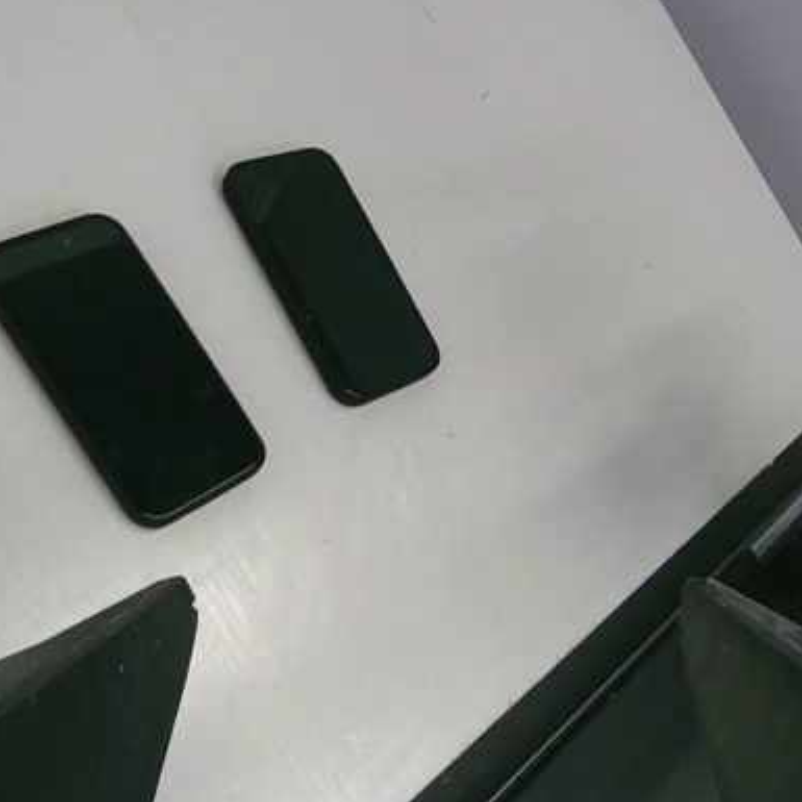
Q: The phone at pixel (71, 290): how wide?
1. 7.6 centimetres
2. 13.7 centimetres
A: 1
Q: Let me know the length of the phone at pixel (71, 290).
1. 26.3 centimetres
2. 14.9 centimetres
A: 2
